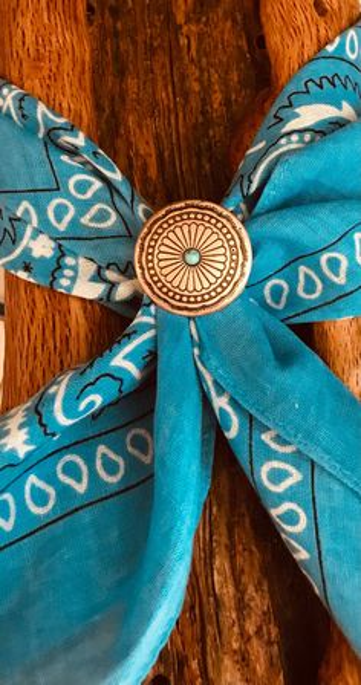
### need width of the round metal medallion seen at 193,257
Give it in inches. Answer in JSON.
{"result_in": 1.3}

